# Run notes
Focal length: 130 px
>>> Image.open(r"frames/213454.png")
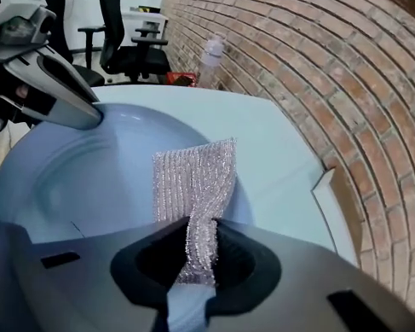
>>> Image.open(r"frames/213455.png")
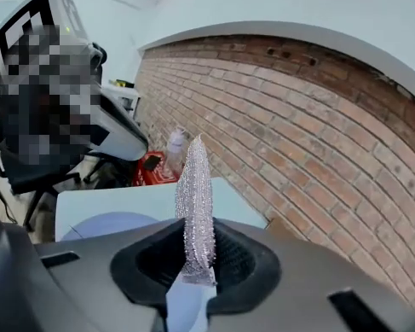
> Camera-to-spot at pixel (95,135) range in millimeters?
roughly 93 mm
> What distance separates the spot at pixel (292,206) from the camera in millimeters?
roughly 426 mm
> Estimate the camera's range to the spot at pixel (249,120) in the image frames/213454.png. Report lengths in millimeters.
roughly 269 mm
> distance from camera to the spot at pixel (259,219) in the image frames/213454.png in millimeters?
roughly 165 mm
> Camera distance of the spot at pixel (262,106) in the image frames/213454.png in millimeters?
roughly 342 mm
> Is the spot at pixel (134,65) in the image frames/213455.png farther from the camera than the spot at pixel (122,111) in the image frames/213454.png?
yep
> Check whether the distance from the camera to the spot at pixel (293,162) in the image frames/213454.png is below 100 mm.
nope
